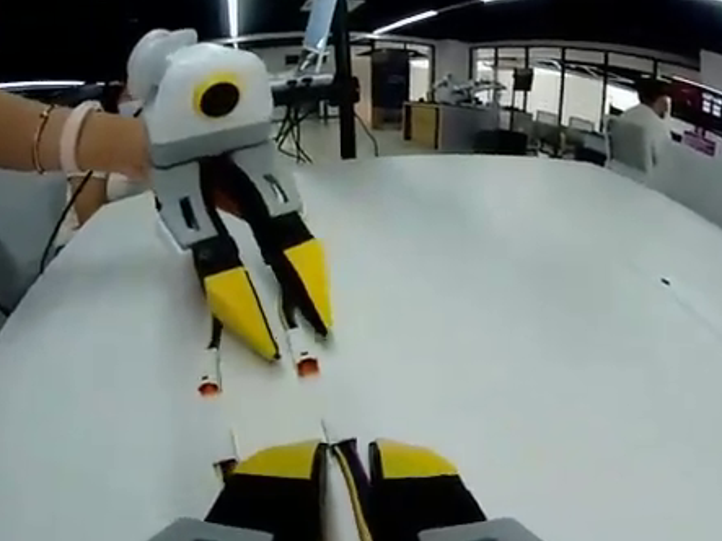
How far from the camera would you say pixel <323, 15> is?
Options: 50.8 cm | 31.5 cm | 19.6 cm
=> 50.8 cm
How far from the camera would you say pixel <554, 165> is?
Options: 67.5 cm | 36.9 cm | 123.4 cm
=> 67.5 cm
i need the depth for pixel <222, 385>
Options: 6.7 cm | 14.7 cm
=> 14.7 cm
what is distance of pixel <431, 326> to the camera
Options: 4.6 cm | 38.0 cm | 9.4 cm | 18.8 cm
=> 18.8 cm
